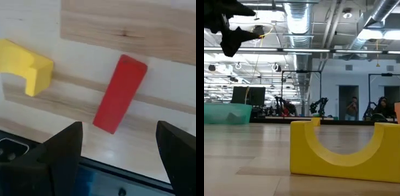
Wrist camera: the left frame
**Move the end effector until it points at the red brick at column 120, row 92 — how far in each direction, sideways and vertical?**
Right 0.5 centimetres; up 0.6 centimetres.

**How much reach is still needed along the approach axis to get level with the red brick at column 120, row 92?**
5.4 centimetres.

